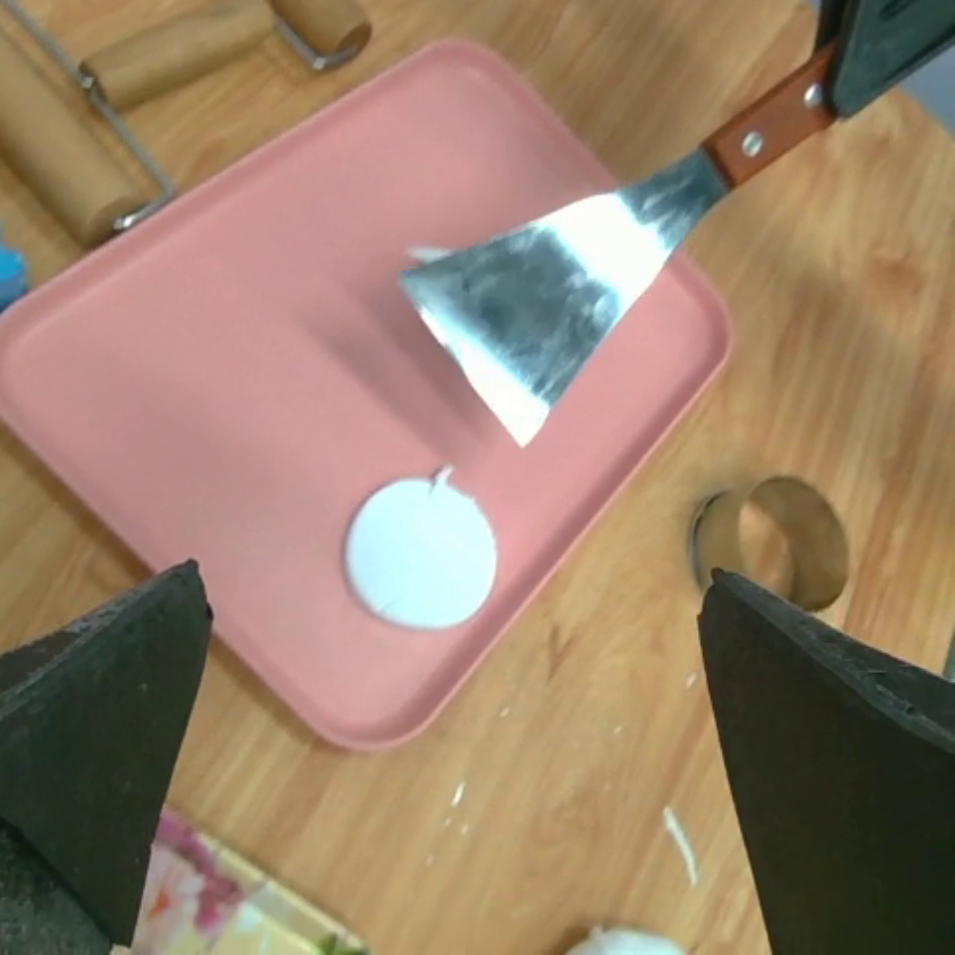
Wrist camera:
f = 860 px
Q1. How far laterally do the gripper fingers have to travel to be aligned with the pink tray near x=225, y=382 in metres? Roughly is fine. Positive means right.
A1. -0.09

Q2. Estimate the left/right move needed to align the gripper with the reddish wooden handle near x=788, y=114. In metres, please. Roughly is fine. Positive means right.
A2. +0.13

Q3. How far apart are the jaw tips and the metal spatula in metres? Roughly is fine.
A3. 0.21

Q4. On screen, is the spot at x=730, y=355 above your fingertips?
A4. yes

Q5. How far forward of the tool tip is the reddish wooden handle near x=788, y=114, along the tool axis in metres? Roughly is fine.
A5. 0.24

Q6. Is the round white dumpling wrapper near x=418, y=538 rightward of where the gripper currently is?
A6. no

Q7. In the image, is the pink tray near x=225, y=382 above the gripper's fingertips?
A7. yes

